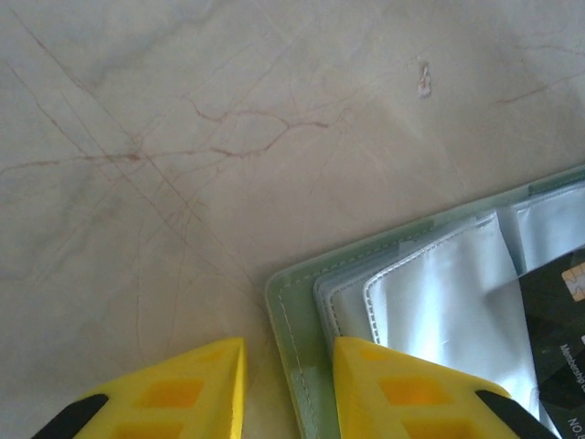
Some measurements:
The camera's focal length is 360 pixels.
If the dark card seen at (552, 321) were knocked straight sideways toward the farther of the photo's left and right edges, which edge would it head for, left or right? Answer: left
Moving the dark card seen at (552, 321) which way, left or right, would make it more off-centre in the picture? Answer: right
